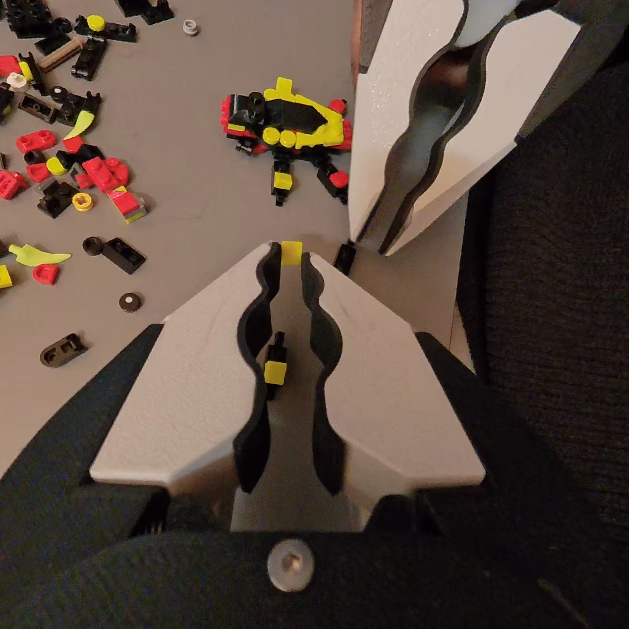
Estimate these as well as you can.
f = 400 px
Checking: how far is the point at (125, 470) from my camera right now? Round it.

Approximately 7 cm.

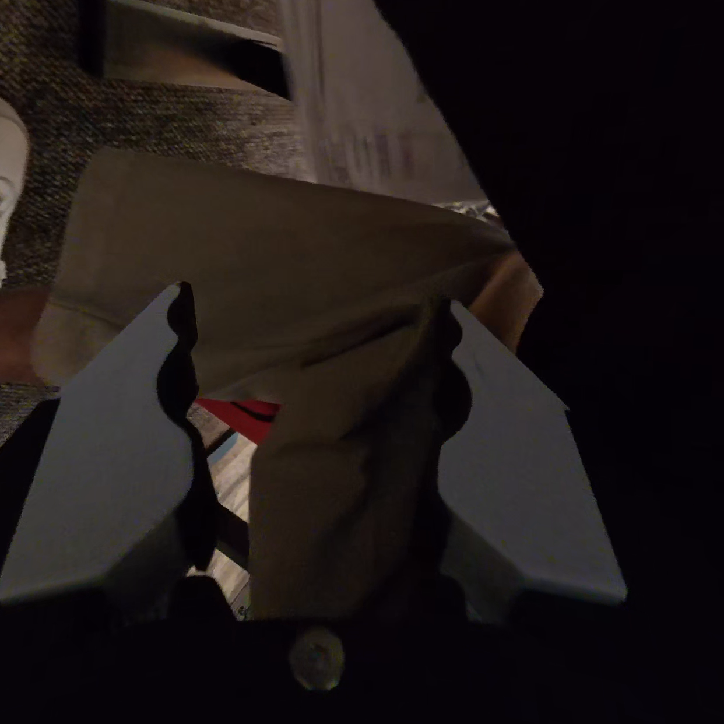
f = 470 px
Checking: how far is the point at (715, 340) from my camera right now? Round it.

Approximately 13 cm.

